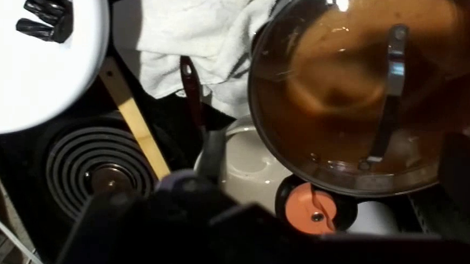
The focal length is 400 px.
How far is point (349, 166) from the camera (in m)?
0.42
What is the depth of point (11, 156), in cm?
56.9
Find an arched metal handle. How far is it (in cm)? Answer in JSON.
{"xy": [396, 63], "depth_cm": 28.9}
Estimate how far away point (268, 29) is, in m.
0.33
